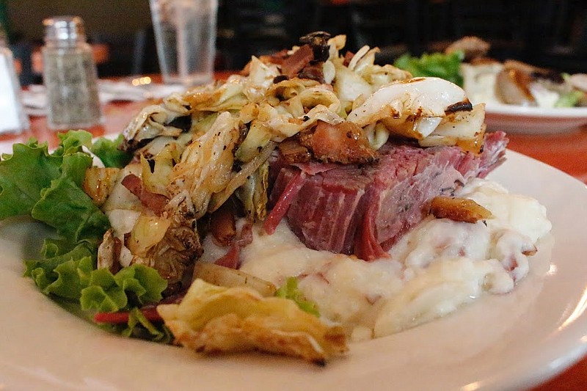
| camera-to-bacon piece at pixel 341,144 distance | 350 mm |
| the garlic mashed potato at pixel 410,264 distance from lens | 339 mm |
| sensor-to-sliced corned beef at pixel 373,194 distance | 345 mm |
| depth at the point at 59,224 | 372 mm |
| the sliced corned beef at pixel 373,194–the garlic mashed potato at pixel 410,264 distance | 33 mm |
